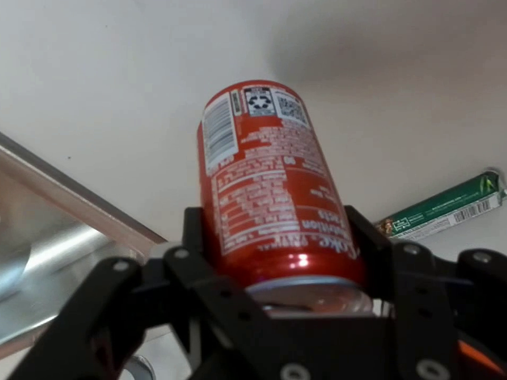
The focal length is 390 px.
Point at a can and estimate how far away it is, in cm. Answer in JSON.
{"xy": [278, 236], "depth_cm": 12.0}
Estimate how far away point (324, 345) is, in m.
0.087
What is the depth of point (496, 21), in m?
0.248
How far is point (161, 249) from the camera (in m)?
0.135
